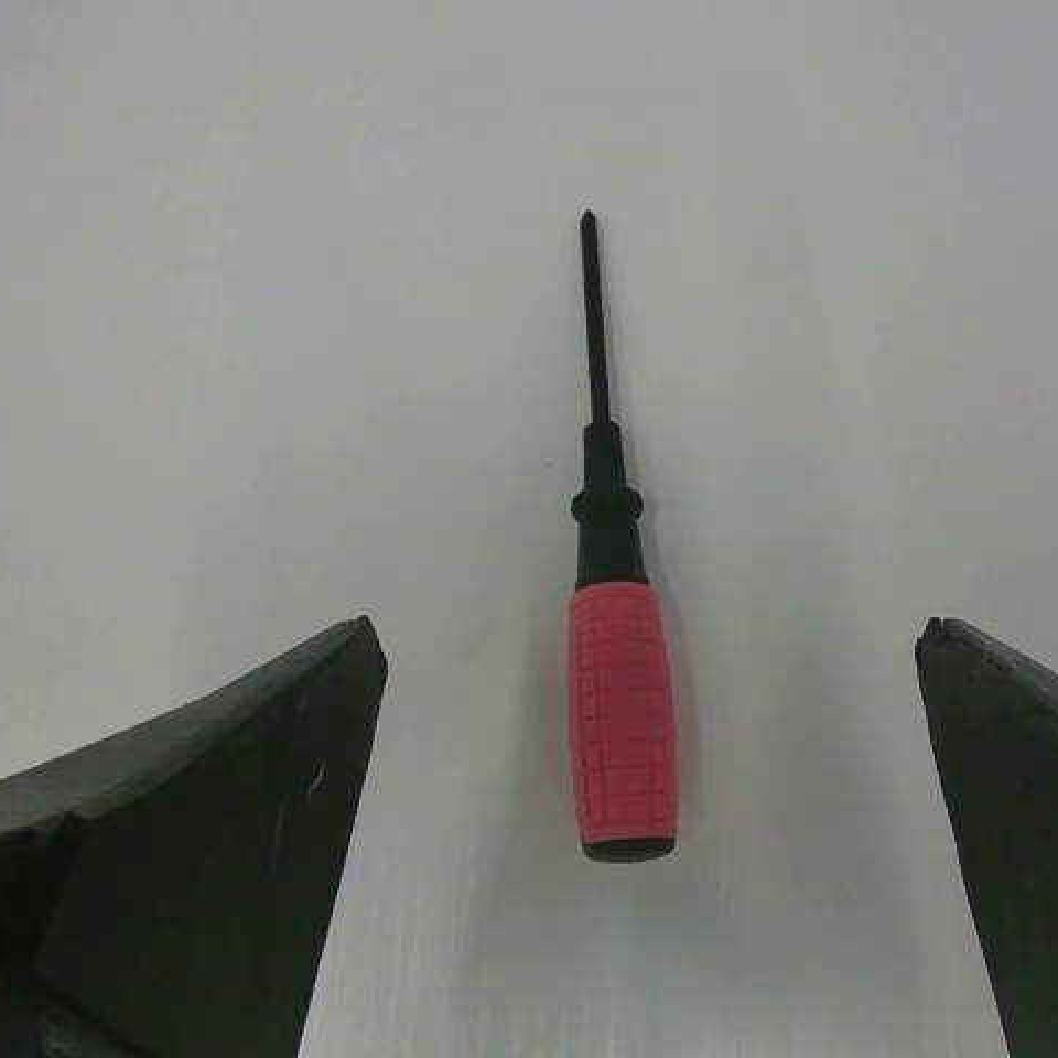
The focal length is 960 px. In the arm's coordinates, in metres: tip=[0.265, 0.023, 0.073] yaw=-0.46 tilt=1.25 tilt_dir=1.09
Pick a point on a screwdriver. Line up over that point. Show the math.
Screwdriver: pixel (620, 706)
Going straight down, the gripper lands at: (633, 699)
Error right in the picture ≈ -0.003 m
Error up in the picture ≈ -0.001 m
Picture right, in the arm's axes = (cos(yaw), sin(yaw)) = (cos(-0.46), sin(-0.46)) = (0.896, -0.444)
Picture up, in the arm's axes = (-sin(yaw), cos(yaw)) = (0.444, 0.896)
Move = error right · picture right + error up · picture up = -0.003 · (0.896, -0.444) + (-0.001) · (0.444, 0.896) = (-0.003, 0.000) m
Target = tip + move = (0.265, 0.023) + (-0.003, 0.000) = (0.262, 0.023) m
Distance to move = √((-0.003)² + 0.000²) = 0.003 m
Lined up to begin with (within 0.02 m)? 0.003 < 0.02, so yes
